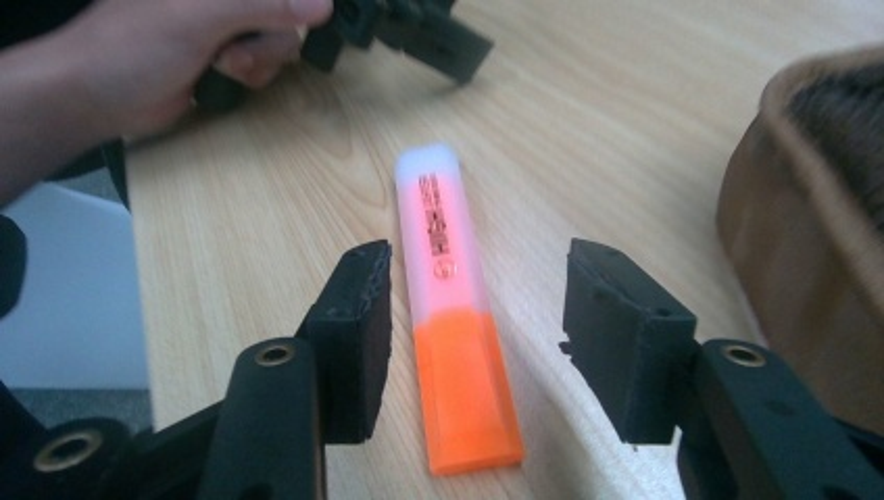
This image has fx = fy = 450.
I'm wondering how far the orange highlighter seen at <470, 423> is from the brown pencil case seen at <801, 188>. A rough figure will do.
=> I'd say 4 in.
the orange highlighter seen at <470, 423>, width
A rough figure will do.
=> Approximately 1 in.
